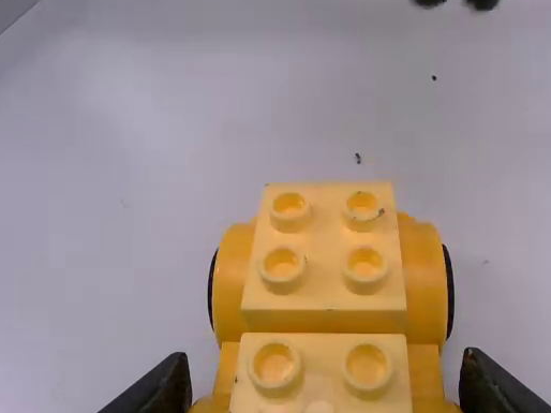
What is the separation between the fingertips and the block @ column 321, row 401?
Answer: Around 23 millimeters
